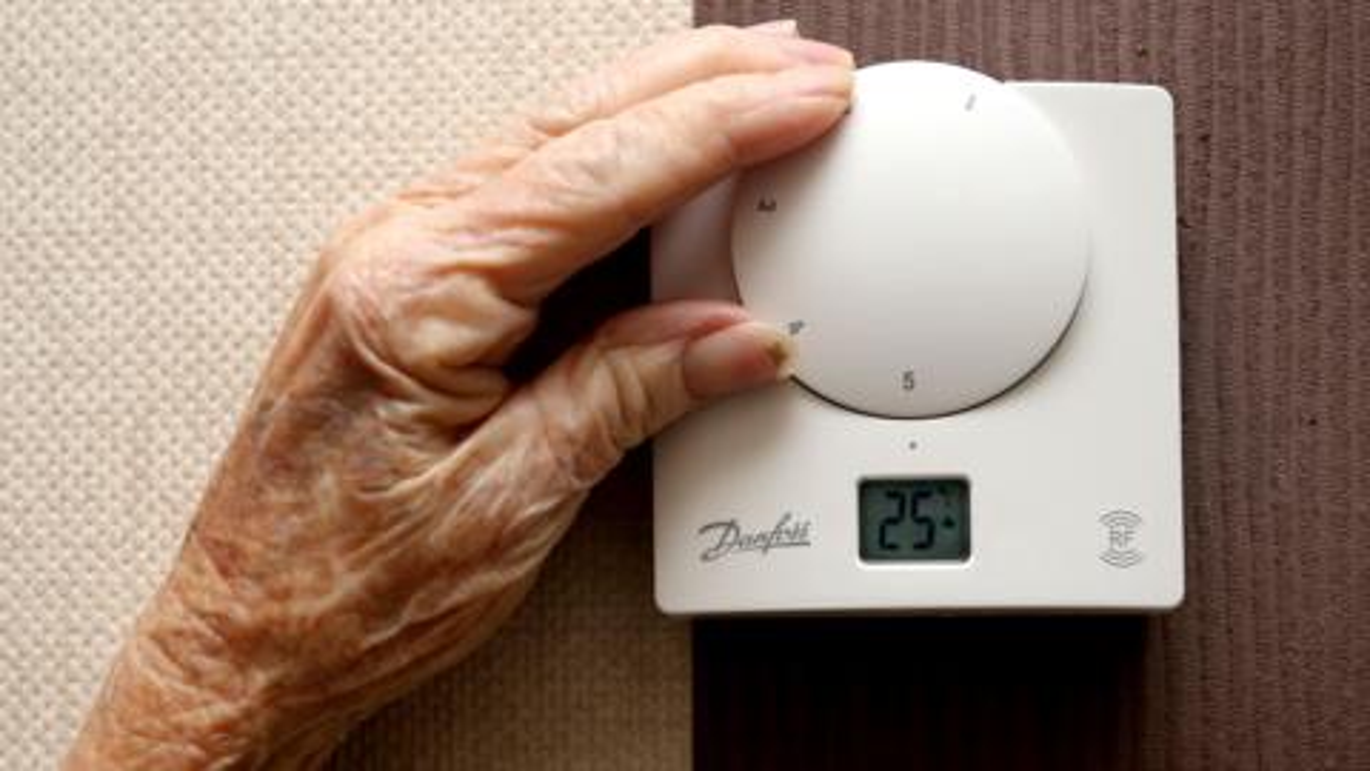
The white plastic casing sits 39.5 cm from the camera.
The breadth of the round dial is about 5.6 cm.
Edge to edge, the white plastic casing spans 9.3 cm.
